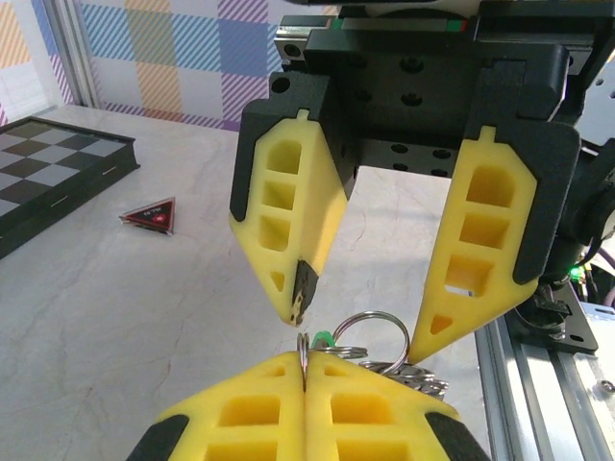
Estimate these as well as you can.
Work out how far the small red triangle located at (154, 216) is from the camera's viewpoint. about 43 cm
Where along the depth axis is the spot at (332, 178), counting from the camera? about 13 cm
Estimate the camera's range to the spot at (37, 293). about 33 cm
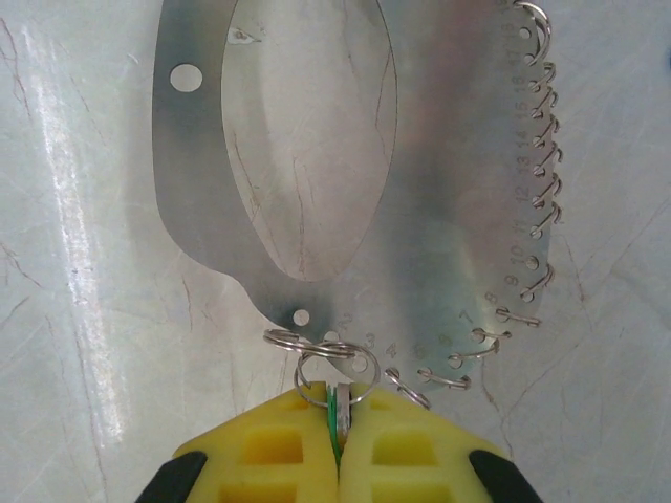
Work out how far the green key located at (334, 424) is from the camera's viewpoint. about 7 cm
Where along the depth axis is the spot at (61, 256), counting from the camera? about 13 cm
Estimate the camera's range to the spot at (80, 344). about 14 cm
